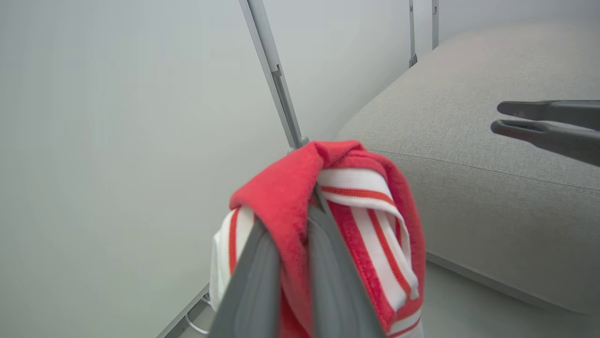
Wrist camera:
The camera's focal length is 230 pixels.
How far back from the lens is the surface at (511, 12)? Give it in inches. The camera is 38.3 inches from the surface at (511, 12).
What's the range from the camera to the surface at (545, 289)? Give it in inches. Estimated at 13.2 inches.
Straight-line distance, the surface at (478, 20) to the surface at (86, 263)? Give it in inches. 68.5 inches
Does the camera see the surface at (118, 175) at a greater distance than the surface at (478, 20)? Nope
